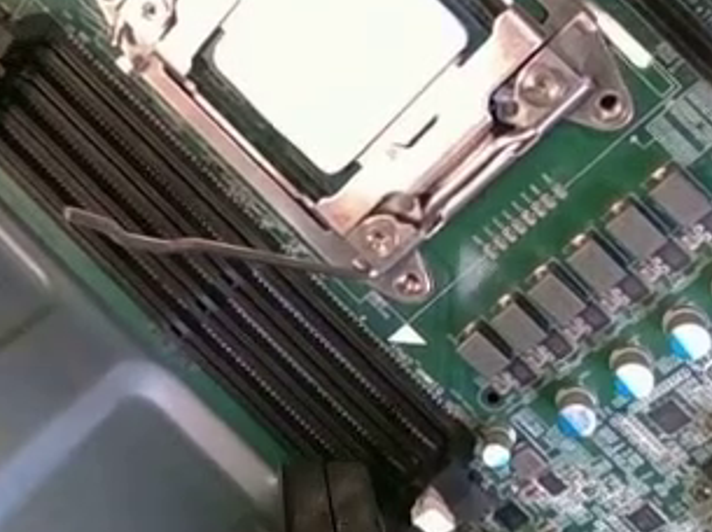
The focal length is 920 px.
Q1. Can you tell if the cpu seen at (337,38) is more than 25 centimeters away from the camera? Yes or no?
A1. no

Q2. camera-to-point (12,215) minus camera-to-point (647,1) (centimeters)? Round it.
A2. 5

Q3. depth from camera for point (253,222)
Report lengths in centimeters. Round it.
A3. 21

Q4. Tell me the distance from the viewpoint to the thin socket lever seen at (208,248). Report lengths in centimeters. Round it.
A4. 21

